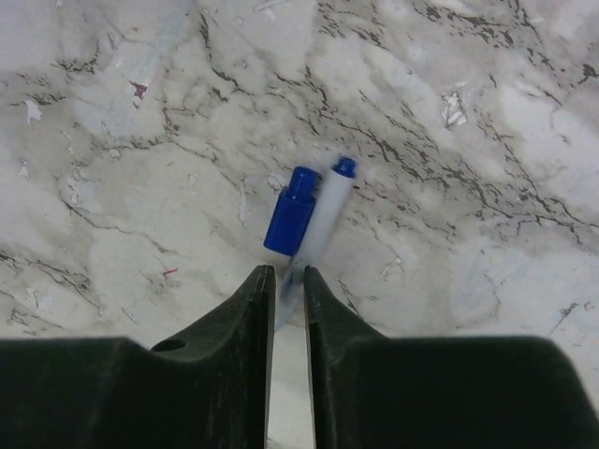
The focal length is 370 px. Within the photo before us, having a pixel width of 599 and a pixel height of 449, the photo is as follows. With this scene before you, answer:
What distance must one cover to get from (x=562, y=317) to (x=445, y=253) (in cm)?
5.9

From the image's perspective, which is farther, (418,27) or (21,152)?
(21,152)

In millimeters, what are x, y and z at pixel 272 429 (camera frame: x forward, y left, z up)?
(199, 16, -111)

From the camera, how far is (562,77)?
0.392 ft

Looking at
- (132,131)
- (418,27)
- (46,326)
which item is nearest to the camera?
(418,27)

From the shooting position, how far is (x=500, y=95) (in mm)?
124

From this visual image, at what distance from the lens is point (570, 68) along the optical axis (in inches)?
4.66

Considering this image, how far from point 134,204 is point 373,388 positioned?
0.148m

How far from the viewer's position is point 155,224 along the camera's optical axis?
0.158 meters

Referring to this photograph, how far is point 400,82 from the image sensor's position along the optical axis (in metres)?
0.126

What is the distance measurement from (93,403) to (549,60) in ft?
0.488

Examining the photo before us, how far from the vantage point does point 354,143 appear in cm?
13.5

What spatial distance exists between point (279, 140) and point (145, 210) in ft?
0.215

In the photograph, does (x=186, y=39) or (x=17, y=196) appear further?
(x=17, y=196)

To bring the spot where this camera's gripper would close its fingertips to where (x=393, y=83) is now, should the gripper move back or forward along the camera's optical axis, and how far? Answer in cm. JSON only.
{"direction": "back", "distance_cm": 2.3}

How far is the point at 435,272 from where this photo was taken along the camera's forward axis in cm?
15.2

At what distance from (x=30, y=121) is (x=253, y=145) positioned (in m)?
0.092

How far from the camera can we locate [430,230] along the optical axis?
0.145 meters

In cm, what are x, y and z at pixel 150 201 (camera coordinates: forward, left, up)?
(15.4, 6.4, 1.1)

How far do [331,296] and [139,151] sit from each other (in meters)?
0.097

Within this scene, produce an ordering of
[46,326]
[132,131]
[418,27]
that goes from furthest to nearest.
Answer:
[46,326] > [132,131] > [418,27]

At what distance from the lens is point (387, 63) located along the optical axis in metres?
0.124

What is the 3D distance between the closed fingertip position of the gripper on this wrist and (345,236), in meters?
0.028

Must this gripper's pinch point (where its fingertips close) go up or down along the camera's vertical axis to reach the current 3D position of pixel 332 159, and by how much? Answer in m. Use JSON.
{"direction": "up", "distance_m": 0.045}

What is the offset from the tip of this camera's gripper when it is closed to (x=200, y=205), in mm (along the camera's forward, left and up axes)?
(3, 36, 28)

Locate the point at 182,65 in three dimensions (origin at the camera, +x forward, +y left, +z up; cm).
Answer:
(13.1, 4.3, 5.8)
